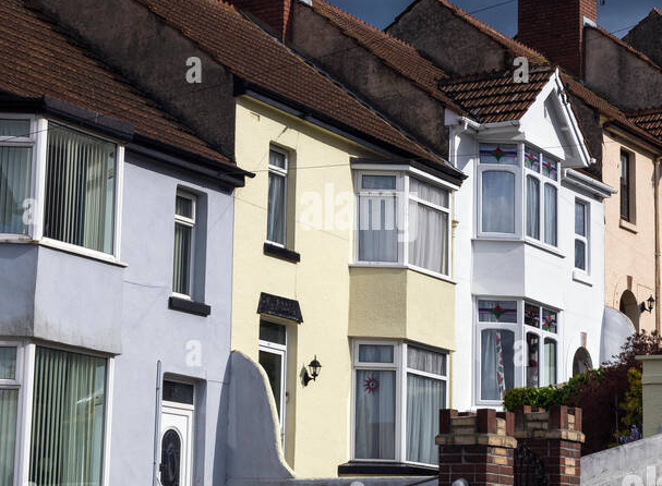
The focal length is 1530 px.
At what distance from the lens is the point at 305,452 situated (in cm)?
2339

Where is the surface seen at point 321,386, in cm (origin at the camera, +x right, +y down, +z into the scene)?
(-15, 227, 2420)

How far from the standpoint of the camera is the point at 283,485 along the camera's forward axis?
21.6 metres

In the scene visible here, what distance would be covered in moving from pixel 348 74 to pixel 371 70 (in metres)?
0.48

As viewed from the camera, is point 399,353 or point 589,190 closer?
point 399,353

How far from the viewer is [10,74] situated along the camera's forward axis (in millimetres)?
20096

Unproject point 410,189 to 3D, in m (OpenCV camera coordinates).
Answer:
(1.37, -0.93, 26.31)

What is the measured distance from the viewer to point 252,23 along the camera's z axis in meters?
30.3

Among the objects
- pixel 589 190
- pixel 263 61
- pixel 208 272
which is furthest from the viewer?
pixel 589 190

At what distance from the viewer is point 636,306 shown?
35018 millimetres

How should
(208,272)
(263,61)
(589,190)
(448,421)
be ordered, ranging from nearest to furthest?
(448,421) → (208,272) → (263,61) → (589,190)

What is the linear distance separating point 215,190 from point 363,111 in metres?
6.27

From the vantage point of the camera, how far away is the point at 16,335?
18277mm

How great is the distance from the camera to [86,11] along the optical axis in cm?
2494

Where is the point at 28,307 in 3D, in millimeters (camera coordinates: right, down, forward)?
(-3617, 778, 18388)

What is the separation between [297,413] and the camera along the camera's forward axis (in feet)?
77.0

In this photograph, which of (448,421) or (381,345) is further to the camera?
(381,345)

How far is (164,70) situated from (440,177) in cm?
580

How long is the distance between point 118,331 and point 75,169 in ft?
7.07

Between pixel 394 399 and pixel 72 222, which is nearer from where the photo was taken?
pixel 72 222

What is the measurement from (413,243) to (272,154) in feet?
11.0

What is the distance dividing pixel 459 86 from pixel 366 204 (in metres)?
5.12

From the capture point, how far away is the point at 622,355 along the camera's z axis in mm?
27727
